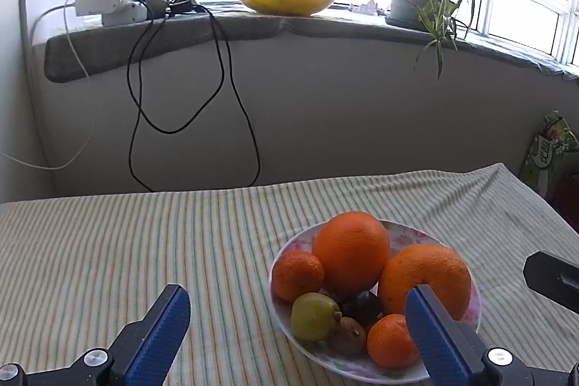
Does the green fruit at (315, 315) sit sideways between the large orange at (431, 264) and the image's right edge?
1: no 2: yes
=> 1
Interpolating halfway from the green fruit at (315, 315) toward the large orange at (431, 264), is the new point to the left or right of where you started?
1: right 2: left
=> 1
